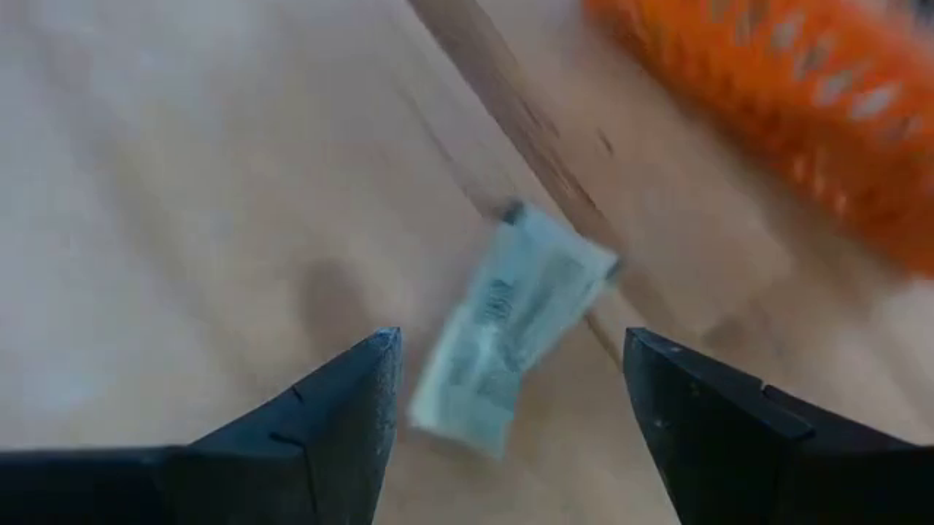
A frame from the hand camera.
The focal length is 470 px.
how far till the fingertips are even with the orange perforated bin near (806, 70)
[A] 0.034m
[B] 0.048m
Answer: A
how to center the jaws on the orange perforated bin near (806, 70)? left or right, up or down, how much
[A] right by 0.075m, down by 0.060m
[B] left by 0.075m, up by 0.060m
[C] right by 0.075m, up by 0.060m
[D] left by 0.075m, down by 0.060m
Answer: C
